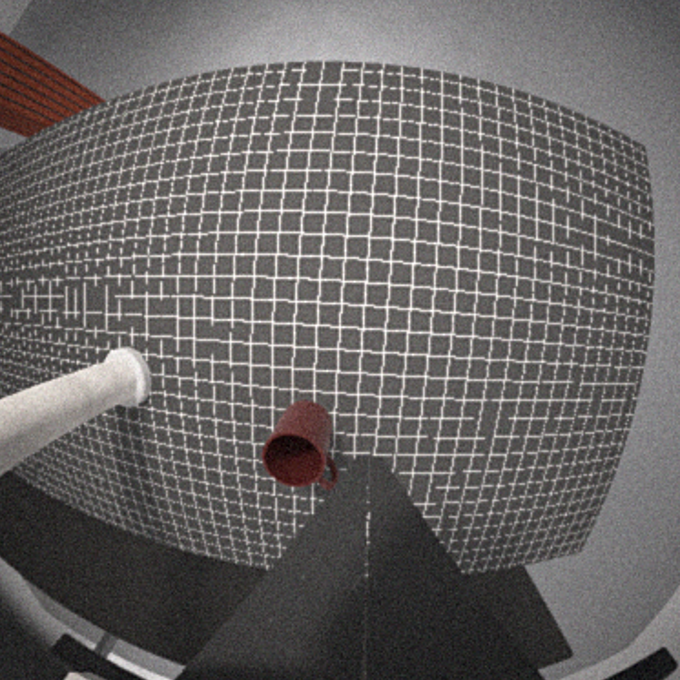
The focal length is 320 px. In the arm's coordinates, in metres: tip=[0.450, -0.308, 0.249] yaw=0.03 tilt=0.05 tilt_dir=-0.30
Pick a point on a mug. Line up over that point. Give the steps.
Mug: pixel (296, 451)
Going straight down, the gripper lands at: (361, 344)
Offset right in the picture ≈ -0.084 m
Offset up in the picture ≈ -0.137 m
Picture right, in the arm's axes = (cos(yaw), sin(yaw)) = (cos(0.03), sin(0.03)) = (1.000, 0.030)
Picture up, in the arm's axes = (-sin(yaw), cos(yaw)) = (-0.030, 1.000)
Move = offset right × picture right + offset up × picture up = -0.084 × (1.000, 0.030) + (-0.137) × (-0.030, 1.000) = (-0.080, -0.140) m
Goal = tip + move = (0.450, -0.308) + (-0.080, -0.140) = (0.370, -0.448) m
Length of the move = √((-0.080)² + (-0.140)²) = 0.161 m
Lined up before the move (within 0.02 m)? 0.161 ≥ 0.02, so no
